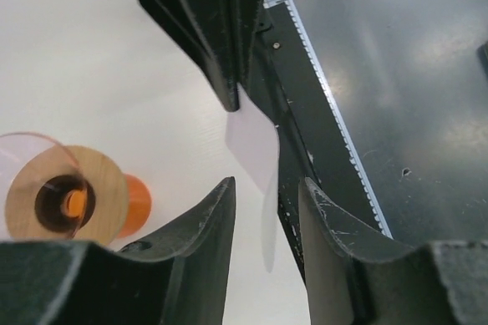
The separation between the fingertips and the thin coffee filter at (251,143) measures 2 in.
